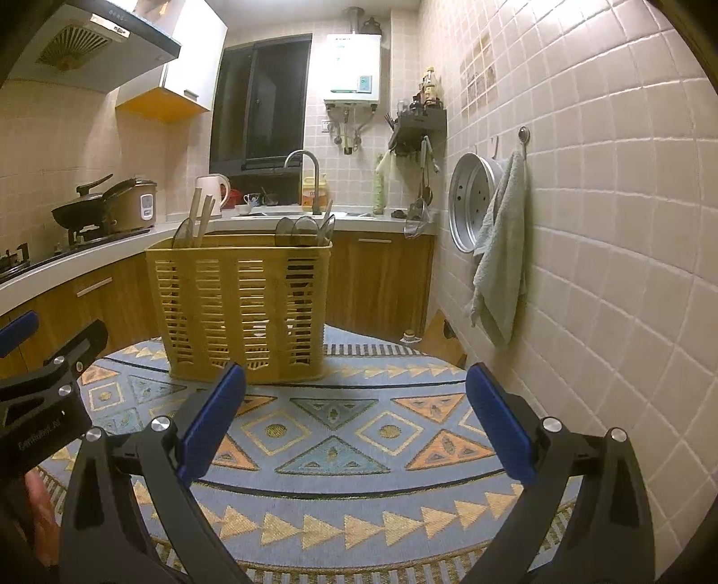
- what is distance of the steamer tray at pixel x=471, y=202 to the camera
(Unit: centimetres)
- ~73.9 cm
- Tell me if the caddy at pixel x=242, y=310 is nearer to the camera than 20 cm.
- no
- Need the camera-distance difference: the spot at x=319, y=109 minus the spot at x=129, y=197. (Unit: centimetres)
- ~61.2 cm
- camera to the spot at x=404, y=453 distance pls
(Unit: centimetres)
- ~20.4 cm
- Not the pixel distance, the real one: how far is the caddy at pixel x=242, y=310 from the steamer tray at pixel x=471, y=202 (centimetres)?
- ~72.2 cm
